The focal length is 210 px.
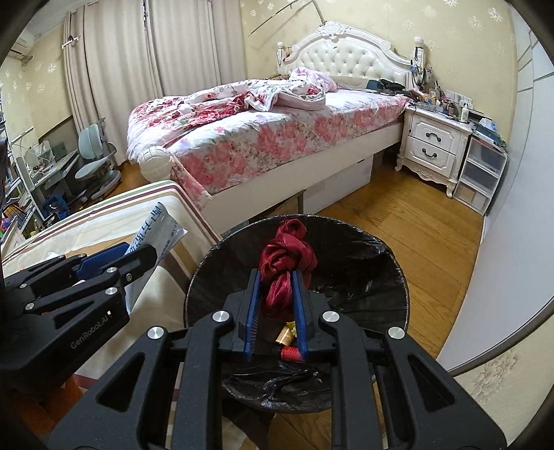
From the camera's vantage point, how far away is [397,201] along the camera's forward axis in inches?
48.73

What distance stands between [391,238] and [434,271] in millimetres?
300

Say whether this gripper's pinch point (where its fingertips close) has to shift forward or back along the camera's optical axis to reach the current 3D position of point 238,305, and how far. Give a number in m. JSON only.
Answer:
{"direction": "back", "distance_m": 0.040}

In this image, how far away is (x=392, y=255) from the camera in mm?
248

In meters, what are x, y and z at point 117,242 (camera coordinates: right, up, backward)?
(-0.207, -0.024, -0.219)

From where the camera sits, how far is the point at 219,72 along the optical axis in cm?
237.1

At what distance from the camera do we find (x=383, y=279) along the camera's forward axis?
252mm

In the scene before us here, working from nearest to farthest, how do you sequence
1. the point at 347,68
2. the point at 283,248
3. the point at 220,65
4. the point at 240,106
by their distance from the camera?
the point at 283,248 < the point at 240,106 < the point at 347,68 < the point at 220,65

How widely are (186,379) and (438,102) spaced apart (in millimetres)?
1939

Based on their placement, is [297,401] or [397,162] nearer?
[297,401]

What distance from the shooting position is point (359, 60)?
1.495 metres

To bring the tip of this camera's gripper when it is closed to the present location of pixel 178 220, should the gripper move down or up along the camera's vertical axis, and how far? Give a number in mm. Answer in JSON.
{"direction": "up", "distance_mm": 41}

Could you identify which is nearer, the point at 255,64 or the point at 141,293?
the point at 141,293

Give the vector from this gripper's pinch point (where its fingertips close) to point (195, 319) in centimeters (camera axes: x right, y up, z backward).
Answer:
(-9.7, -7.6, -9.0)

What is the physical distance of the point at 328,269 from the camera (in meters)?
0.351

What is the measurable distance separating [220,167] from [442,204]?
1449 millimetres

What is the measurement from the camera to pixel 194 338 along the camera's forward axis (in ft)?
0.211

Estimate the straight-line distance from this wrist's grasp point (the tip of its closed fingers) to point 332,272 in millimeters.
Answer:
241

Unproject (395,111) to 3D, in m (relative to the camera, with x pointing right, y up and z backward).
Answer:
(0.808, 0.760, -1.142)

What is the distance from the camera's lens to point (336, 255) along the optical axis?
32.9cm

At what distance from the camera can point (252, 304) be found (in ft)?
0.298

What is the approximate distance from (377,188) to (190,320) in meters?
1.445

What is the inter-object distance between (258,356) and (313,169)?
82.6cm

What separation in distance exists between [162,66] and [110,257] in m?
2.952

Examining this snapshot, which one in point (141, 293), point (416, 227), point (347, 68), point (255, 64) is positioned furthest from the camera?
point (255, 64)

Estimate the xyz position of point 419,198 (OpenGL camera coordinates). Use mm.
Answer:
(991, 173, -1238)

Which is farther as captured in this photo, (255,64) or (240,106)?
(255,64)
